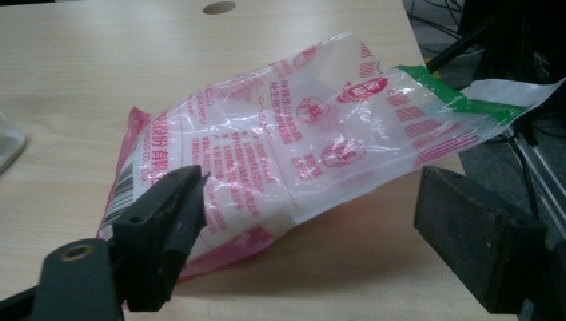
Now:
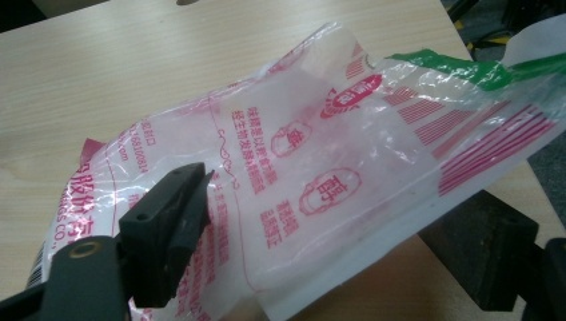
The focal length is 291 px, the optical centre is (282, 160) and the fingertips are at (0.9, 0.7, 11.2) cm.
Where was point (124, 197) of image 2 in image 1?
[188, 139]
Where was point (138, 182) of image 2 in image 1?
[198, 130]
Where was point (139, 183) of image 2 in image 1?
[199, 131]
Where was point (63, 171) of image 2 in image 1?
[98, 132]
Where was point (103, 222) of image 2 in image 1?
[175, 154]
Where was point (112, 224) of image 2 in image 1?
[181, 157]
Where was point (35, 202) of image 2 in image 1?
[73, 153]
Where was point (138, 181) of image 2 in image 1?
[198, 129]
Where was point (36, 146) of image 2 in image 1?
[70, 109]
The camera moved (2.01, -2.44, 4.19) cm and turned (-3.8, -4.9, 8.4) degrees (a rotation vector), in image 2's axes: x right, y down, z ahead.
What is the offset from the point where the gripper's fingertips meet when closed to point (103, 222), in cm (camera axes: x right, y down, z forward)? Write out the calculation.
Match in image 1: (175, 154)
Lens distortion: small
Corrected for the turn = (175, 154) rotated by (3.8, 4.9, -8.4) degrees = (201, 149)
Disparity in x = 201 - 103 = 98 px
Pixels from centre = 201 - 282 = -81 px
Depth = (focal length * move right - pixels from centre * move ahead) / disparity = (291 * 2.01 - (-81) * 4.19) / 98 = (584.91 - (-339.39)) / 98 = 924.3 / 98 = 9.4 cm
Right of the camera = (x - centre x) * depth / focal length = (103 - 282) * 9.4 / 291 = -5.8 cm
Down from the camera = (y - centre y) * depth / focal length = (222 - 160) * 9.4 / 291 = 2.0 cm
Offset = (right, down, depth) - fingertips = (-5.8, 2.0, 9.4) - (0.9, 0.7, 11.2) = (-6.7, 1.3, -1.8) cm
Between the fingers? no
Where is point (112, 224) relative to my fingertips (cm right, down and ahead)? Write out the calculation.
Match in image 1: (181, 157)
Lens distortion: small
Corrected for the turn = (181, 157) rotated by (3.8, 4.9, -8.4) degrees = (207, 151)
Disparity in x = 207 - 112 = 95 px
Pixels from centre = 207 - 282 = -75 px
Depth = (focal length * move right - pixels from centre * move ahead) / disparity = (291 * 2.01 - (-75) * 4.19) / 95 = (584.91 - (-314.25)) / 95 = 899.16 / 95 = 9.5 cm
Right of the camera = (x - centre x) * depth / focal length = (112 - 282) * 9.5 / 291 = -5.5 cm
Down from the camera = (y - centre y) * depth / focal length = (224 - 160) * 9.5 / 291 = 2.1 cm
Offset = (right, down, depth) - fingertips = (-5.5, 2.1, 9.5) - (0.9, 0.7, 11.2) = (-6.4, 1.4, -1.7) cm
Between the fingers? no
